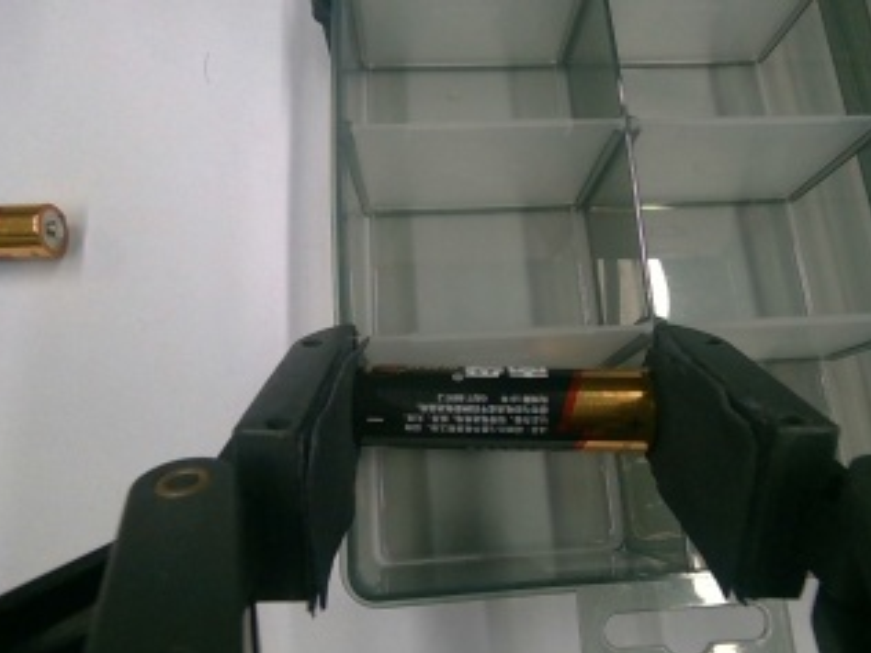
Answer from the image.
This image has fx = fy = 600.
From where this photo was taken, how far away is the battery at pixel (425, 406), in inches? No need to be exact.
approximately 3 inches
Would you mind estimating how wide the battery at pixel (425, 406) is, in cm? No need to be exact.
approximately 1 centimeter
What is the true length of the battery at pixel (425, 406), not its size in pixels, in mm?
approximately 42 millimeters
